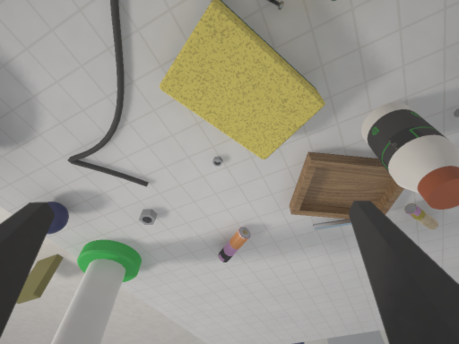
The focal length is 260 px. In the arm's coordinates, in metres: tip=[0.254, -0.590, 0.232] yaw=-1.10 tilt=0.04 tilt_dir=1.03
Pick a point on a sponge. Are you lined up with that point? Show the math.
Sponge: pixel (240, 83)
Going straight down, the gripper lands at: (218, 77)
Error right in the image: about 0.017 m
Error up in the image: about -0.004 m
Image right, in the arm's axes = (cos(yaw), sin(yaw)) = (cos(-1.10), sin(-1.10)) = (0.454, -0.891)
Image up, in the arm's axes = (-sin(yaw), cos(yaw)) = (0.891, 0.454)
Move = error right * image right + error up * image up = 0.017 * (0.454, -0.891) + (-0.004) * (0.891, 0.454) = (0.004, -0.017) m
New position = tip + move = (0.254, -0.590) + (0.004, -0.017) = (0.258, -0.607) m
Length of the move = sqrt(0.004^2 + (-0.017)^2) = 0.017 m
Lined up (within 0.02 m)? 0.017 < 0.02, so yes
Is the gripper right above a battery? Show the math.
Battery: pixel (234, 244)
Going straight down, the gripper lands at: (218, 77)
Error right in the image: about 0.013 m
Error up in the image: about -0.231 m
Image right, in the arm's axes = (cos(yaw), sin(yaw)) = (cos(-1.10), sin(-1.10)) = (0.454, -0.891)
Image up, in the arm's axes = (-sin(yaw), cos(yaw)) = (0.891, 0.454)
Move = error right * image right + error up * image up = 0.013 * (0.454, -0.891) + (-0.231) * (0.891, 0.454) = (-0.200, -0.116) m
New position = tip + move = (0.254, -0.590) + (-0.200, -0.116) = (0.054, -0.706) m
Length of the move = sqrt((-0.200)^2 + (-0.116)^2) = 0.231 m
Lined up (within 0.02 m)? 0.231 >= 0.02, so no
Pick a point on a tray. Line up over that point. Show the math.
Tray: pixel (342, 185)
Going straight down, the gripper lands at: (218, 77)
Error right in the image: about 0.138 m
Error up in the image: about -0.135 m
Image right, in the arm's axes = (cos(yaw), sin(yaw)) = (cos(-1.10), sin(-1.10)) = (0.454, -0.891)
Image up, in the arm's axes = (-sin(yaw), cos(yaw)) = (0.891, 0.454)
Move = error right * image right + error up * image up = 0.138 * (0.454, -0.891) + (-0.135) * (0.891, 0.454) = (-0.058, -0.184) m
New position = tip + move = (0.254, -0.590) + (-0.058, -0.184) = (0.196, -0.774) m
Length of the move = sqrt((-0.058)^2 + (-0.184)^2) = 0.193 m
Lined up to begin with (within 0.02 m)? 0.193 >= 0.02, so no
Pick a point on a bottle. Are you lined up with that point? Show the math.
Bottle: pixel (414, 153)
Going straight down, the gripper lands at: (218, 77)
Error right in the image: about 0.145 m
Error up in the image: about -0.042 m
Image right, in the arm's axes = (cos(yaw), sin(yaw)) = (cos(-1.10), sin(-1.10)) = (0.454, -0.891)
Image up, in the arm's axes = (-sin(yaw), cos(yaw)) = (0.891, 0.454)
Move = error right * image right + error up * image up = 0.145 * (0.454, -0.891) + (-0.042) * (0.891, 0.454) = (0.028, -0.148) m
New position = tip + move = (0.254, -0.590) + (0.028, -0.148) = (0.282, -0.738) m
Length of the move = sqrt(0.028^2 + (-0.148)^2) = 0.151 m
Lined up (within 0.02 m)? 0.151 >= 0.02, so no
